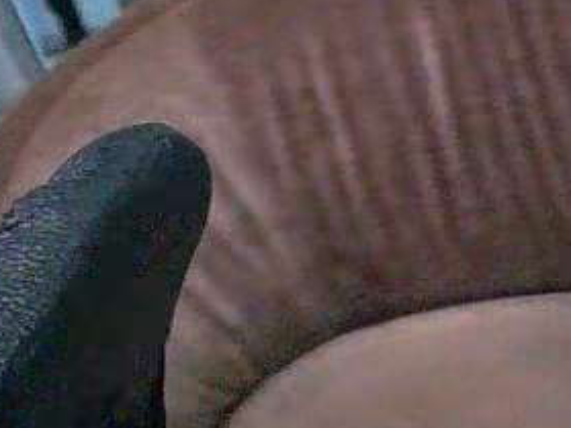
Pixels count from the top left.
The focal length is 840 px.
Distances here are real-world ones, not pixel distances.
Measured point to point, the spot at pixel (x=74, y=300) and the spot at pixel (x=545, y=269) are seventy-four centimetres apart.
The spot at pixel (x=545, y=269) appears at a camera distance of seventy-six centimetres.
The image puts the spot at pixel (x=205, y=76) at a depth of seventy-seven centimetres.
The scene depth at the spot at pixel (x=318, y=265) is seventy-nine centimetres.
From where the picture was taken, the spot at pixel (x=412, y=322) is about eighty centimetres away.
